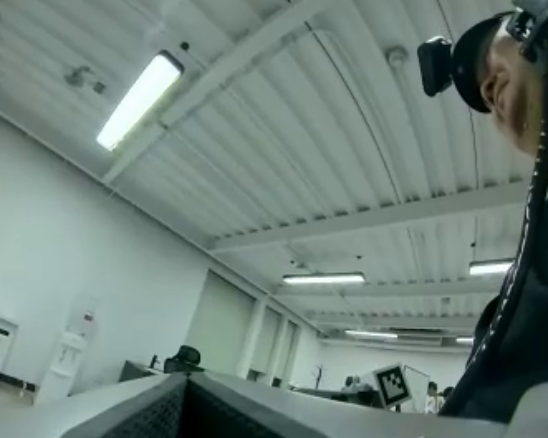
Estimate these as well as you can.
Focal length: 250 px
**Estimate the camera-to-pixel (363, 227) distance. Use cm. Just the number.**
275

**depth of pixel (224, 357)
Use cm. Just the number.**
426

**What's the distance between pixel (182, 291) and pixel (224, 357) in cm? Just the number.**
168

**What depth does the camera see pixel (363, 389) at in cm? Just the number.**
37

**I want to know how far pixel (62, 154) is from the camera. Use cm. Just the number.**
235

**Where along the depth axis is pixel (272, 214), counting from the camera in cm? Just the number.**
323

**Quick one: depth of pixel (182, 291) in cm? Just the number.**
366

